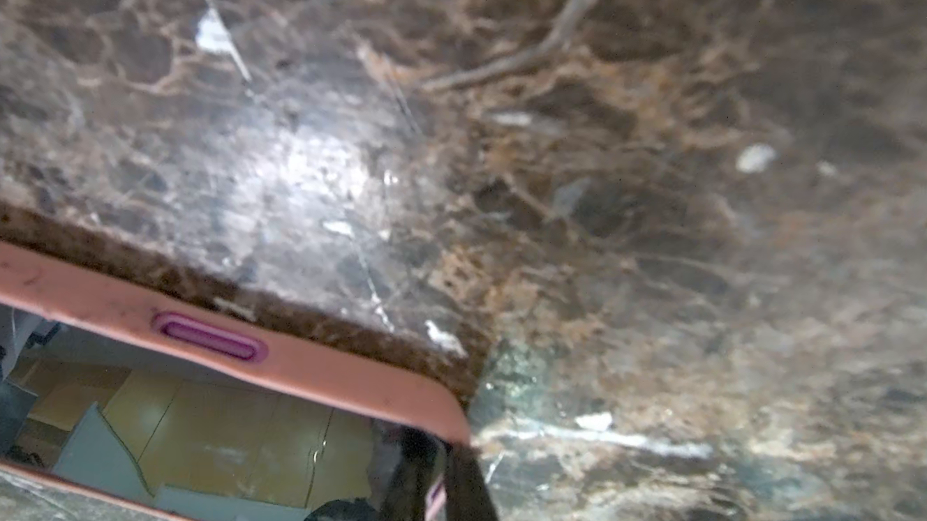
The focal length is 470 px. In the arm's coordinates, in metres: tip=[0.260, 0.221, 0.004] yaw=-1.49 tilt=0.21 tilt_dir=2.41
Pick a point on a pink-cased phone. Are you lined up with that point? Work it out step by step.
Pink-cased phone: pixel (272, 360)
Where the gripper would land: (439, 423)
Offset right in the picture ≈ -0.030 m
Offset up in the picture ≈ 0.024 m
Picture right, in the arm's axes = (cos(yaw), sin(yaw)) = (cos(-1.49), sin(-1.49)) = (0.081, -0.997)
Picture up, in the arm's axes = (-sin(yaw), cos(yaw)) = (0.997, 0.081)
Move = offset right × picture right + offset up × picture up = -0.030 × (0.081, -0.997) + 0.024 × (0.997, 0.081) = (0.021, 0.032) m
New position = tip + move = (0.260, 0.221) + (0.021, 0.032) = (0.281, 0.253) m
Length of the move = √(0.021² + 0.032²) = 0.038 m
Lined up (within 0.02 m)? 0.038 ≥ 0.02, so no
